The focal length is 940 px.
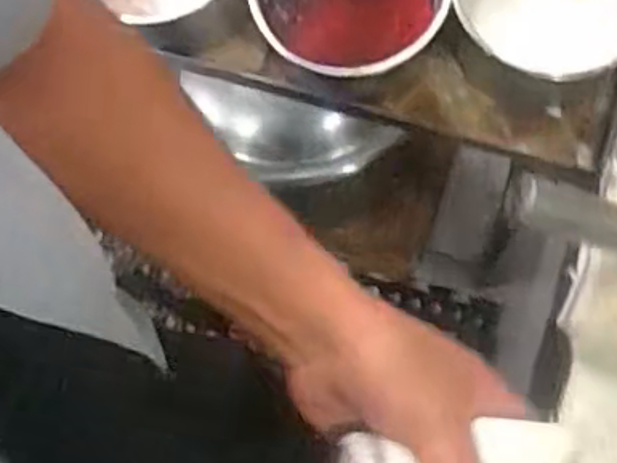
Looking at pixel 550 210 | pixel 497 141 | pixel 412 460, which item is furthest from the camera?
pixel 497 141

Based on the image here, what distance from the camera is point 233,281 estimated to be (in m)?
0.44

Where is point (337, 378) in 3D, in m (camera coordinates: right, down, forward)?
(0.014, 0.070, 0.445)

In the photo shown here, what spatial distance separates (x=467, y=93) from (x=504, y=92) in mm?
30

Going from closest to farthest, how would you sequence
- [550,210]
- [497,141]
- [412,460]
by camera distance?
[412,460] → [550,210] → [497,141]

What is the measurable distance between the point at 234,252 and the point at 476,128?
356mm

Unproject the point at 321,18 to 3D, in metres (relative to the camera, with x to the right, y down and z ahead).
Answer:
(0.010, -0.173, 0.754)

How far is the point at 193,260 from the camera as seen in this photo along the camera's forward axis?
1.447 ft

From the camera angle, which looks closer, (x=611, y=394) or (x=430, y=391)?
(x=430, y=391)

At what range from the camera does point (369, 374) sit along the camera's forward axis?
43.9cm

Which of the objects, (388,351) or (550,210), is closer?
(388,351)

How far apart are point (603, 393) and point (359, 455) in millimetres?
269

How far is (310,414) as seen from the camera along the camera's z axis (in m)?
0.46

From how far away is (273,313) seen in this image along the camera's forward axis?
44.5cm

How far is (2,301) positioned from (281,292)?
192 mm

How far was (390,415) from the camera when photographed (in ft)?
1.43

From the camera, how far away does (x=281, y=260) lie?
1.453 ft

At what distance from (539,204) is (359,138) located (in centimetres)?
45.8

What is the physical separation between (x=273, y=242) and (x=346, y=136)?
1.927 ft

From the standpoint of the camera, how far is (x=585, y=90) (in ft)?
2.37

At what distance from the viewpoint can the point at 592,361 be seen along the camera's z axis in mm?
637

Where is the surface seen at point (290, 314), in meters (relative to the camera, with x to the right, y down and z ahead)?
(-0.008, 0.039, 0.443)

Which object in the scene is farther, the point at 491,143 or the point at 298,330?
the point at 491,143
